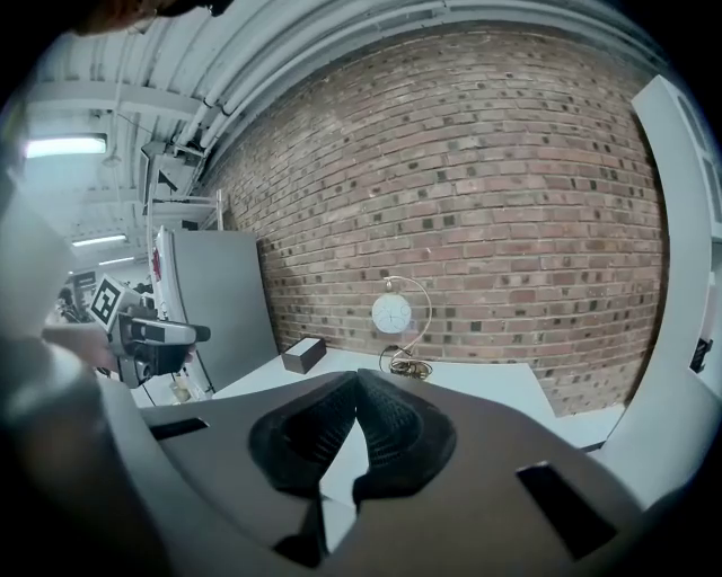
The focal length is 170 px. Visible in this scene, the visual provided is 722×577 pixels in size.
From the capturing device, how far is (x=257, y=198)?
100.5 centimetres

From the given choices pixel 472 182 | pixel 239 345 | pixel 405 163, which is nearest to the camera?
pixel 472 182

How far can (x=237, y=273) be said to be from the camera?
0.871m

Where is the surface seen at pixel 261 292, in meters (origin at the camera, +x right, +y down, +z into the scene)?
(-0.644, 0.046, 1.017)

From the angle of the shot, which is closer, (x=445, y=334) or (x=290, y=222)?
(x=445, y=334)

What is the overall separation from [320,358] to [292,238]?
0.679 metres

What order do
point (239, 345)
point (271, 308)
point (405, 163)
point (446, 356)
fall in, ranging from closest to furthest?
point (405, 163), point (446, 356), point (239, 345), point (271, 308)

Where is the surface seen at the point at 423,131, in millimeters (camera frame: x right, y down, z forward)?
(254, -620, 521)

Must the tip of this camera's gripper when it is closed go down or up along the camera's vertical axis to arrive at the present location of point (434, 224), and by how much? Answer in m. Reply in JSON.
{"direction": "up", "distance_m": 0.282}

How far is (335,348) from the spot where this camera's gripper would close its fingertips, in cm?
87.9

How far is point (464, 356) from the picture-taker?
62.2 cm

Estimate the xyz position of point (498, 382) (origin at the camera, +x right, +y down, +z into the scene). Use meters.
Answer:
(0.497, 0.352, 0.465)

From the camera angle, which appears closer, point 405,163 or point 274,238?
point 405,163

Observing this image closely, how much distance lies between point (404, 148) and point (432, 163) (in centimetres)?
13.8

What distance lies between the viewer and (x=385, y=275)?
0.720 m

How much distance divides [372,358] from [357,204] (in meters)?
0.723

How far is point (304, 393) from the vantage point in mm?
69

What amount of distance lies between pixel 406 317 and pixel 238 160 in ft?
5.690

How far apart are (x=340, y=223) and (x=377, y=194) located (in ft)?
0.710

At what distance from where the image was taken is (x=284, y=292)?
1.030 meters

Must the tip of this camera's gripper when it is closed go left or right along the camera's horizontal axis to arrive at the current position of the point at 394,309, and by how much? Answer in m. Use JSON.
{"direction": "right", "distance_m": 0.112}

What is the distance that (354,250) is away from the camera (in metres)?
0.760

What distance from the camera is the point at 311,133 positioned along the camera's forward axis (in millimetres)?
732

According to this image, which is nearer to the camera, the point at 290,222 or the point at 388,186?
the point at 388,186

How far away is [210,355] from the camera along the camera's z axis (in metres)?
0.683

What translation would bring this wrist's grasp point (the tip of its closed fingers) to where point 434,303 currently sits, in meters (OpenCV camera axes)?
(0.305, 0.020, 0.540)

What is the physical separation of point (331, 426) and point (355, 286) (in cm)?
72.2
